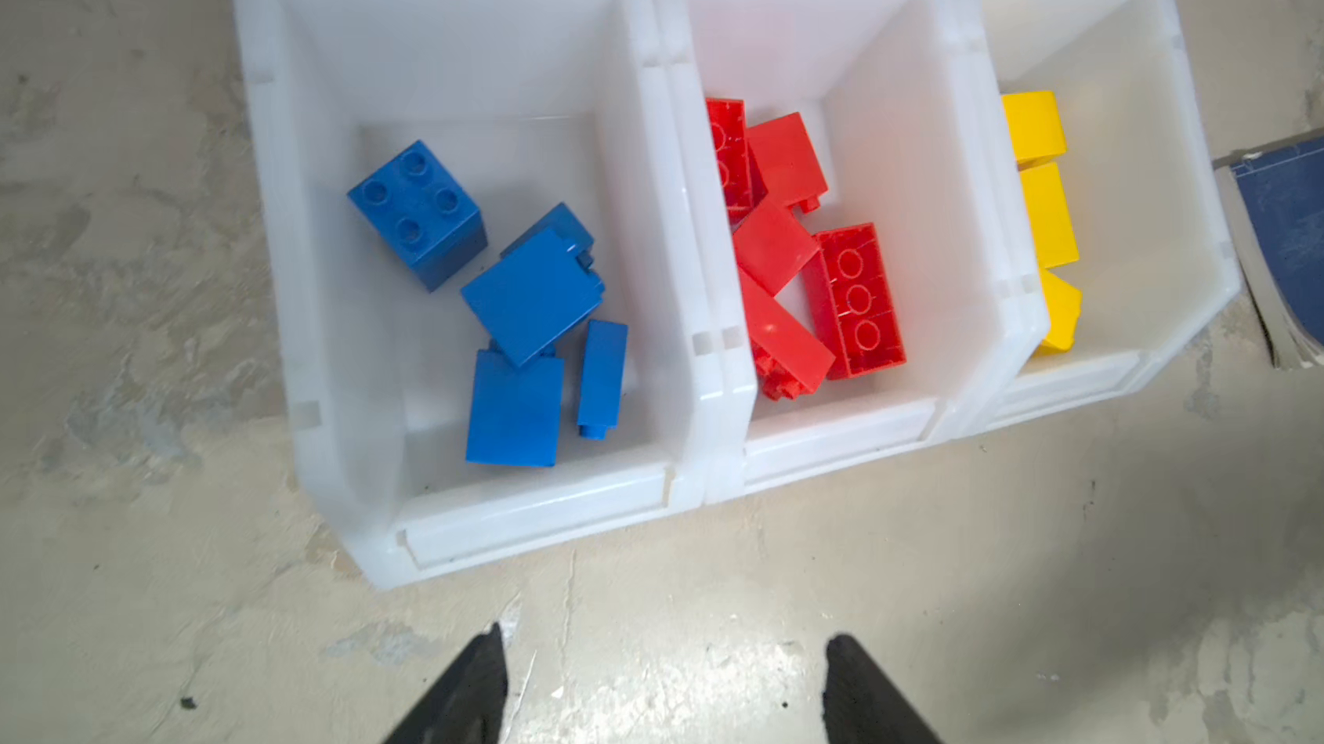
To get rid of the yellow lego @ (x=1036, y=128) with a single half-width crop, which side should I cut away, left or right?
right
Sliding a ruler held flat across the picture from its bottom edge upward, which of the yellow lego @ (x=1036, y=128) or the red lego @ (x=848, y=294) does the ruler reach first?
the red lego
